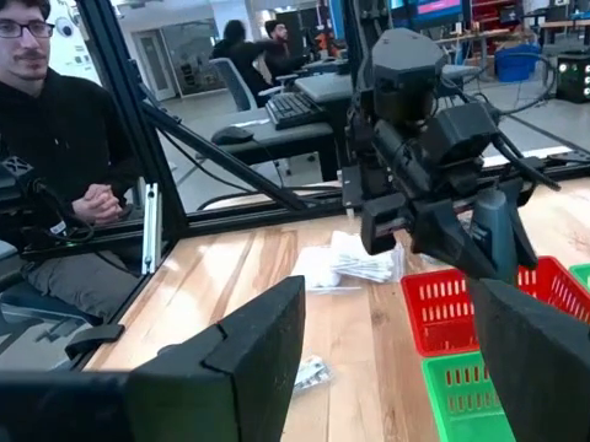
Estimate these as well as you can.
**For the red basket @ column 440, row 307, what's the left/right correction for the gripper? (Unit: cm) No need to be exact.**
Right: 8 cm.

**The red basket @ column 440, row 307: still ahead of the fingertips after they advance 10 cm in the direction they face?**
Yes.

